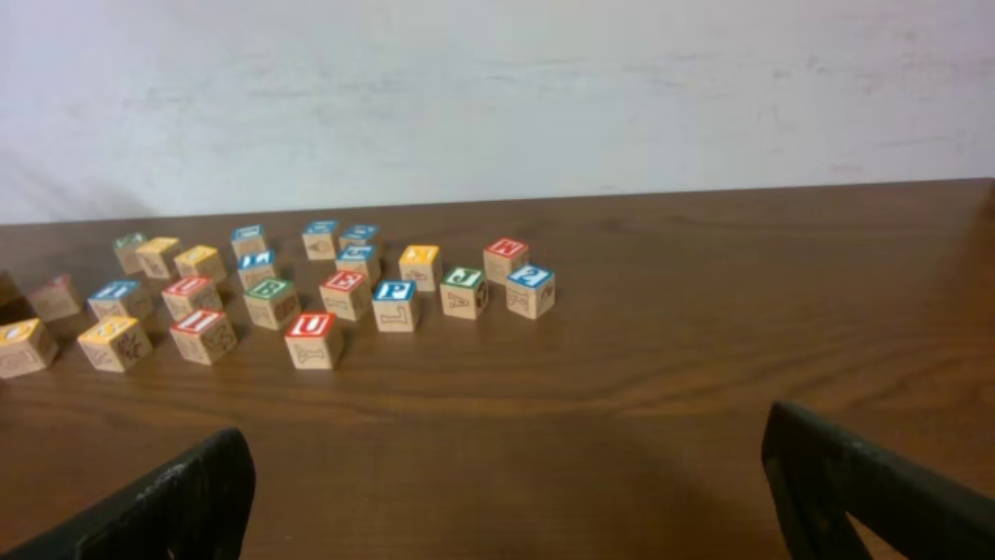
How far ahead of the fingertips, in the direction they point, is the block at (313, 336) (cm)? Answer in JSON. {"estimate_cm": 23.6}
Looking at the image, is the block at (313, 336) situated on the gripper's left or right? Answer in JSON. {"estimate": "left"}
